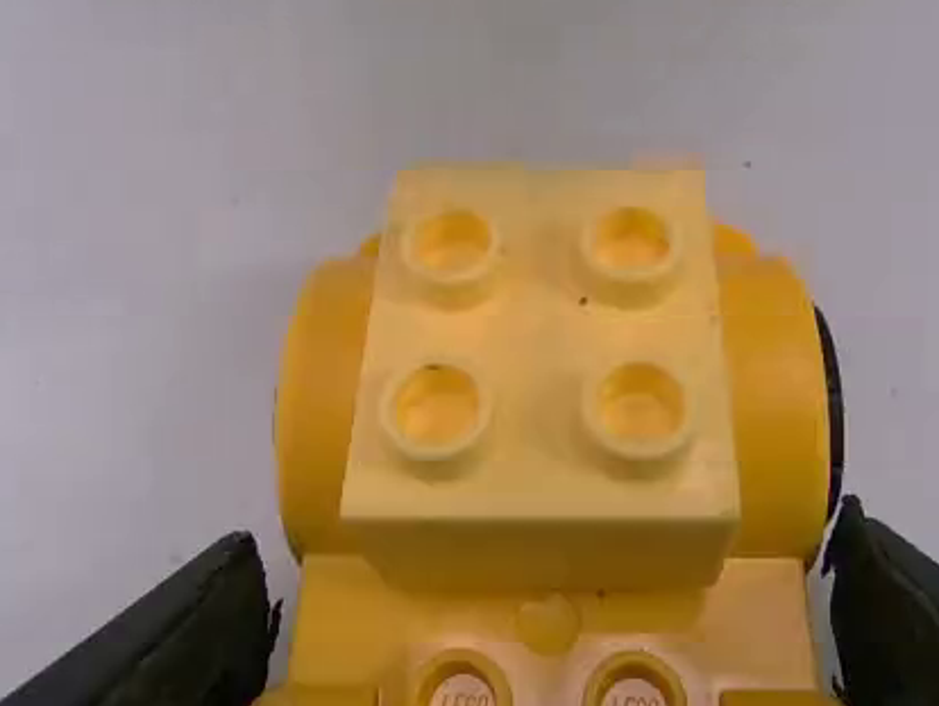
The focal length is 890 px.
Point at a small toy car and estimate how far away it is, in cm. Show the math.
Location: (332, 618)
Endpoints: (280, 475), (838, 475)
Span in pixels = 838 − 280 = 558 px
Physical span ≈ 5.4 cm
Distance from the camera = focal length × physical span / span in pixels = 890 × 5.4 / 558 = 8.6 cm
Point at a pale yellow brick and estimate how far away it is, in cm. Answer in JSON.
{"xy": [543, 312], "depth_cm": 8.0}
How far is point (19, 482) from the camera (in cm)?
11.9
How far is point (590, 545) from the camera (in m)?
0.074
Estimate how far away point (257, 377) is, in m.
0.126
